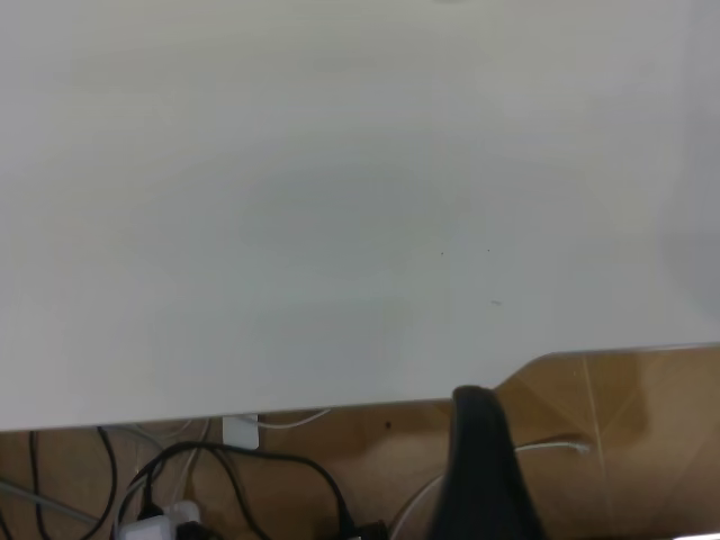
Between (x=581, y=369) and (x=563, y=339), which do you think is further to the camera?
(x=581, y=369)

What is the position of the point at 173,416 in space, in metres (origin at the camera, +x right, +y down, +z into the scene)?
(-0.120, 0.086, 0.430)

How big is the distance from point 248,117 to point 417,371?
21.3 centimetres

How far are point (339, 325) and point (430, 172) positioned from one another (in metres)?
0.124

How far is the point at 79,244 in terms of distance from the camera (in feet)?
1.509

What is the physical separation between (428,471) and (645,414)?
0.453 metres

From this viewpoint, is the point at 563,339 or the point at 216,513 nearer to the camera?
the point at 563,339

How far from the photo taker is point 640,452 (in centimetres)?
138.3

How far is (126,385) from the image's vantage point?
43.6cm

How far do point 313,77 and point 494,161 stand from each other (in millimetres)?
142

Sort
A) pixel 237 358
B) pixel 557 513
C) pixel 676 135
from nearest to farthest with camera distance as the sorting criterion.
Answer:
1. pixel 237 358
2. pixel 676 135
3. pixel 557 513

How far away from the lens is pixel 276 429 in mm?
1397

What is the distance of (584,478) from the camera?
4.500ft

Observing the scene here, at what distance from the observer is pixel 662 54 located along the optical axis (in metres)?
0.499

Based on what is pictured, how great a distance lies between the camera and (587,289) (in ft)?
1.493

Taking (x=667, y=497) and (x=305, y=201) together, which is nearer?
(x=305, y=201)

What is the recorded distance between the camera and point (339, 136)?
482 mm

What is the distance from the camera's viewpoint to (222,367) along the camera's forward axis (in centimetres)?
43.9

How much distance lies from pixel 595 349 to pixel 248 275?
23.1 centimetres

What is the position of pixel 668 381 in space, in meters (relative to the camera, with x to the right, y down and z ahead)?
(0.613, 0.213, 1.416)

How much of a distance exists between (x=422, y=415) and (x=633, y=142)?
3.264ft

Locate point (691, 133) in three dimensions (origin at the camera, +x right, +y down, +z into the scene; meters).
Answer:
(0.225, -0.101, 0.484)

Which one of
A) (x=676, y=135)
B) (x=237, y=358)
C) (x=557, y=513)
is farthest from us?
(x=557, y=513)
